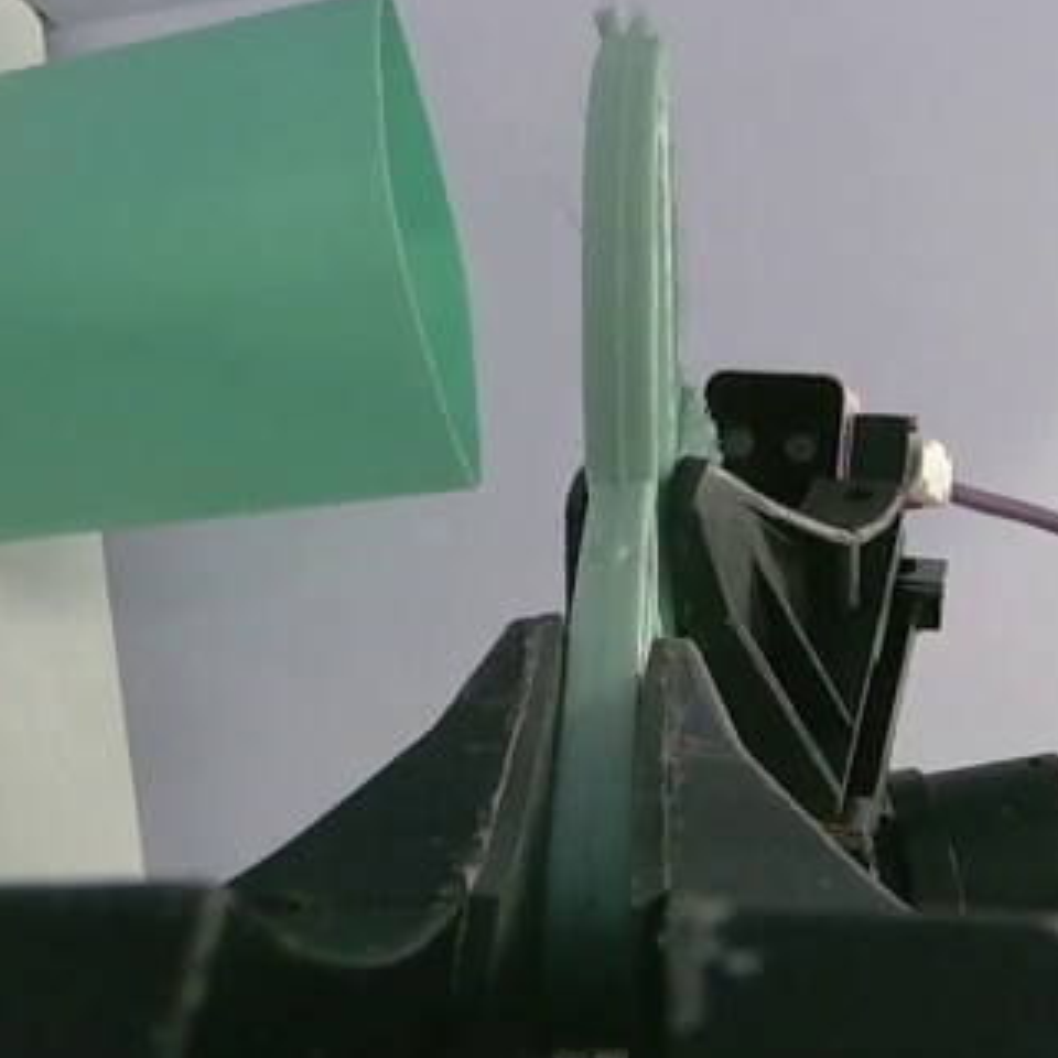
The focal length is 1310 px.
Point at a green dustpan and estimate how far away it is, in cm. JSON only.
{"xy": [140, 285], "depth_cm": 52.2}
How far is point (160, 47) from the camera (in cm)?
57.5
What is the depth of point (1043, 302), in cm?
86.7
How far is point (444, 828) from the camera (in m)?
0.085
